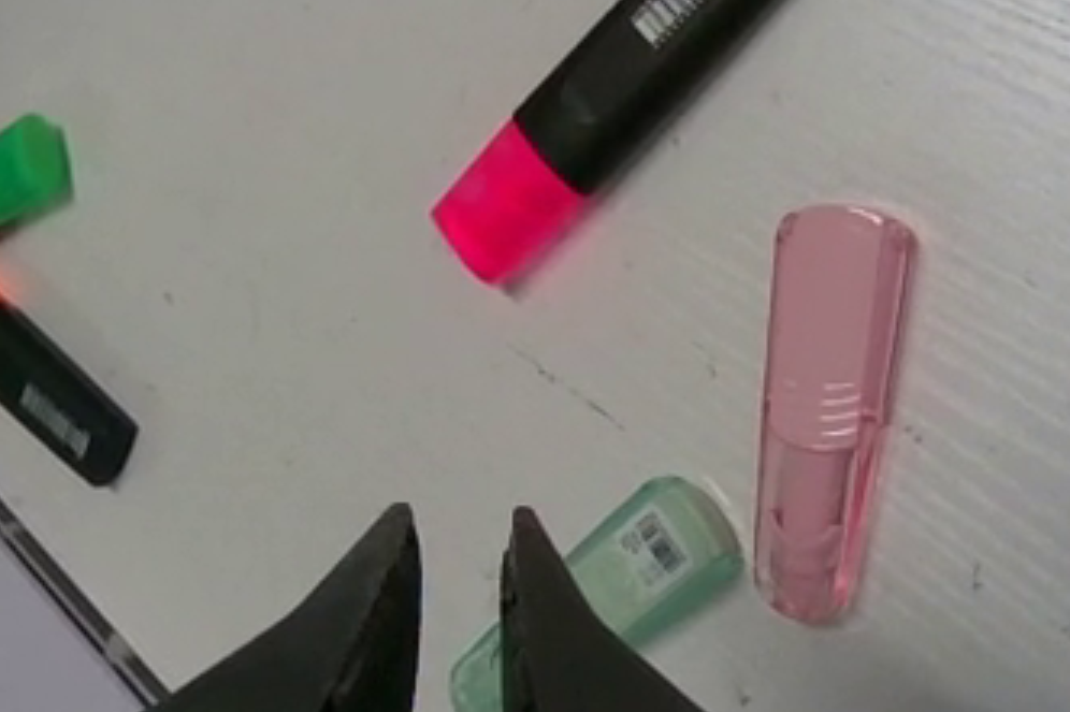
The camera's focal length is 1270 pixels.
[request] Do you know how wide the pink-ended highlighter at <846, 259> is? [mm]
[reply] 24 mm.
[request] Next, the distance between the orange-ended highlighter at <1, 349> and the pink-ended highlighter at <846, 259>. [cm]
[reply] 27.2 cm.
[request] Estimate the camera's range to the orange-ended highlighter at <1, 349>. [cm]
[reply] 39.8 cm.
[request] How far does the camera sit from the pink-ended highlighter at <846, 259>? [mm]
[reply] 252 mm.
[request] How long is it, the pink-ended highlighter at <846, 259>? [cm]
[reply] 8.4 cm.
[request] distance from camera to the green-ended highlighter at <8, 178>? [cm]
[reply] 39.4 cm.
